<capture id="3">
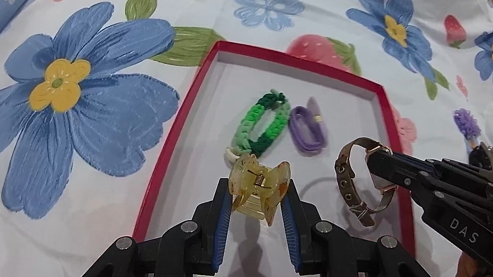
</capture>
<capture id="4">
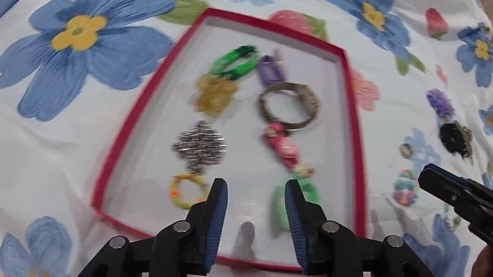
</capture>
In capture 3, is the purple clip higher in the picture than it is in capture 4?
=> No
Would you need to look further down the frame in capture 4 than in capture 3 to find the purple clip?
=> No
